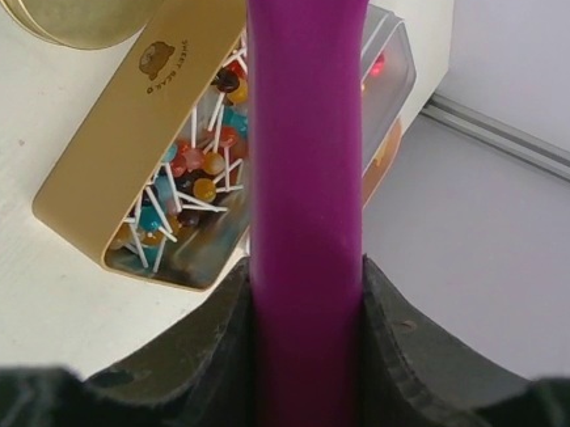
1. The spot at pixel (x=447, y=418) and the spot at pixel (x=396, y=45): which one is nearer to the camera?
[A] the spot at pixel (x=447, y=418)
[B] the spot at pixel (x=396, y=45)
A
2. which one closer to camera, the spot at pixel (x=36, y=252) or the spot at pixel (x=568, y=11)?
[A] the spot at pixel (x=568, y=11)
[B] the spot at pixel (x=36, y=252)
B
3. Is the spot at pixel (x=173, y=223) further back in the scene than the spot at pixel (x=493, y=100)?
[A] No
[B] Yes
A
4. What distance is the spot at pixel (x=106, y=9) from the camera at?
[A] 13.1 centimeters
[B] 43.8 centimeters
[C] 24.0 centimeters
C
5. Q: distance between the spot at pixel (x=447, y=418) and the spot at pixel (x=173, y=223)?
[A] 30.9 centimeters
[B] 15.5 centimeters
[C] 61.8 centimeters
[D] 7.7 centimeters
A
